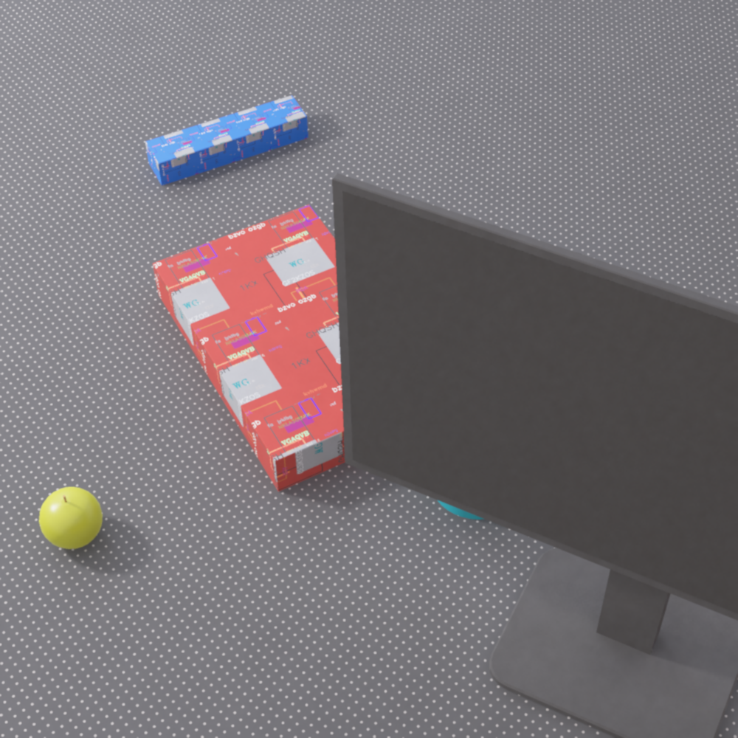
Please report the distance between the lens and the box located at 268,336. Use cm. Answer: approx. 155 centimetres
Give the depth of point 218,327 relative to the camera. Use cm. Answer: approx. 156 centimetres
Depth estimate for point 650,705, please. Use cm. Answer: approx. 131 centimetres
